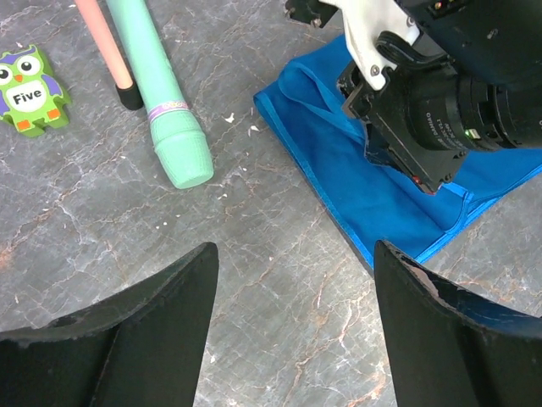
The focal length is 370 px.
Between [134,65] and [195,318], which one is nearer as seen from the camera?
[195,318]

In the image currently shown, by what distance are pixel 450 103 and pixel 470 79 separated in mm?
15

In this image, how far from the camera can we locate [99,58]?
35.5 cm

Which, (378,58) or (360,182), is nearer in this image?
(378,58)

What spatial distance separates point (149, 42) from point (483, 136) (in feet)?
0.935

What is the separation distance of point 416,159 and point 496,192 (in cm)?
21.8

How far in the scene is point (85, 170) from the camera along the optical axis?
344mm

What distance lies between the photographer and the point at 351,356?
0.353m

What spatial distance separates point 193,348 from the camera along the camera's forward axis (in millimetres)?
116

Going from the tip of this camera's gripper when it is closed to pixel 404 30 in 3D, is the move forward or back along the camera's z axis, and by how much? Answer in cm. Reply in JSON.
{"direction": "forward", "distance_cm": 5.4}

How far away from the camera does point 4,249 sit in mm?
330

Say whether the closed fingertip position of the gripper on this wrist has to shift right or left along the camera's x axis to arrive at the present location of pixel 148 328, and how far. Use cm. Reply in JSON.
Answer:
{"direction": "left", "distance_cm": 3.6}

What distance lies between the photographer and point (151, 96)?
1.063 ft

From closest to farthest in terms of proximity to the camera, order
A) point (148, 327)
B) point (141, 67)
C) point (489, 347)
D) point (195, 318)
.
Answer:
point (489, 347) < point (148, 327) < point (195, 318) < point (141, 67)

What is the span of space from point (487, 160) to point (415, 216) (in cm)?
10.6

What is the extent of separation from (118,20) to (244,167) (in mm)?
170

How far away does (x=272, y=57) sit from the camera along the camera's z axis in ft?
1.229

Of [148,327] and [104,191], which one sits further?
[104,191]

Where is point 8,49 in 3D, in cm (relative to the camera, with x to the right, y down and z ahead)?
(-23.6, -13.9, 34.7)

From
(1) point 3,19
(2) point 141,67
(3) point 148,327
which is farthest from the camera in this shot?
(1) point 3,19

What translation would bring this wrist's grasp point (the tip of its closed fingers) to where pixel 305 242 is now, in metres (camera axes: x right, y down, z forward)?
(0.025, 0.019, 0.211)

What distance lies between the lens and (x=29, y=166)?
1.112ft

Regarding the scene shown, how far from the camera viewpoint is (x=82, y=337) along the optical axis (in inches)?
2.40

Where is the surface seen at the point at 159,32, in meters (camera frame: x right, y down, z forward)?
(-0.108, -0.166, 0.364)

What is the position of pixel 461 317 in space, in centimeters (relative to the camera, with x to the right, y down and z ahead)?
(3.9, 2.3, 7.2)

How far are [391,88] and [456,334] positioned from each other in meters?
0.165

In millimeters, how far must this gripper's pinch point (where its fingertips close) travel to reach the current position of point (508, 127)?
114
